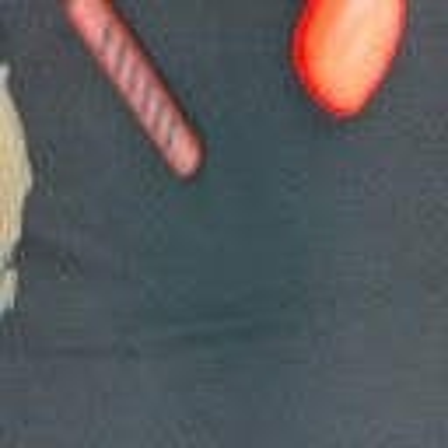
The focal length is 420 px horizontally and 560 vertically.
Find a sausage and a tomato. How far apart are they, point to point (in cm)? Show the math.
Sausage: pixel (134, 85), depth ≈ 25.3 cm
Tomato: pixel (351, 50), depth ≈ 22.4 cm
Offset across the image ≈ 11.9 cm
Depth offset = 25.3 - 22.4 = 2.9 cm
Distance = √(offset across the image² + depth offset²) = √(11.9² + 2.9²) = 12.2 cm
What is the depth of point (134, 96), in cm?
25.4
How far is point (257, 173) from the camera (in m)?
0.28
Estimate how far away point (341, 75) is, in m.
0.23
